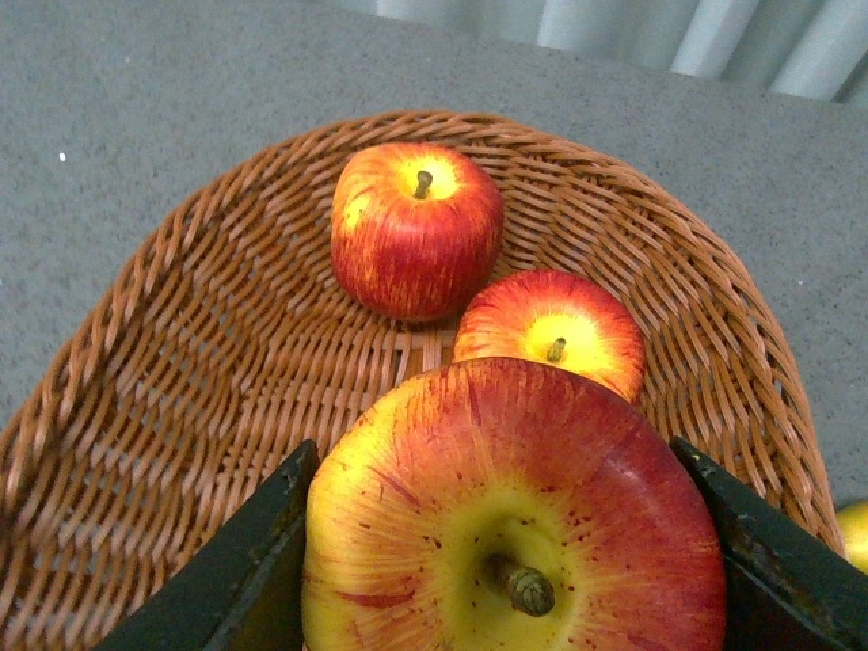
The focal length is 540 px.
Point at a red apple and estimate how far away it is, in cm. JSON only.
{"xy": [502, 448], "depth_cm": 7.6}
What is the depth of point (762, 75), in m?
0.437
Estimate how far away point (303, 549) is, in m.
0.082
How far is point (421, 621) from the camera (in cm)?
7.2
